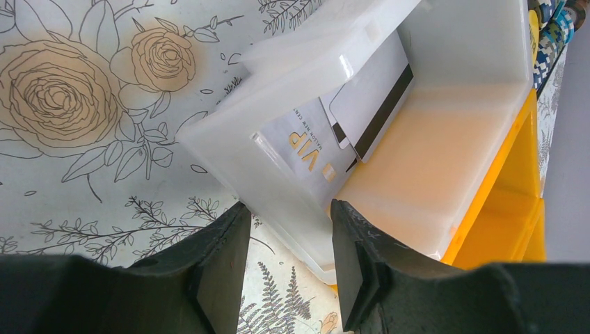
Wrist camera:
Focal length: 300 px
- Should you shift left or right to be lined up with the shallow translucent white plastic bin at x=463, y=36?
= right
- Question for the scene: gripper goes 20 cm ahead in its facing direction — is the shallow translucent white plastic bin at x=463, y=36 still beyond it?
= no
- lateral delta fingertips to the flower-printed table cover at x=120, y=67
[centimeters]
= left by 6.8
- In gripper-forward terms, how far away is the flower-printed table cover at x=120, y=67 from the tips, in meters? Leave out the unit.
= 0.025
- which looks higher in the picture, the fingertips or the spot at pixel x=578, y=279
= the fingertips
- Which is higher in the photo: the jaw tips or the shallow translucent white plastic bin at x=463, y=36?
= the shallow translucent white plastic bin at x=463, y=36
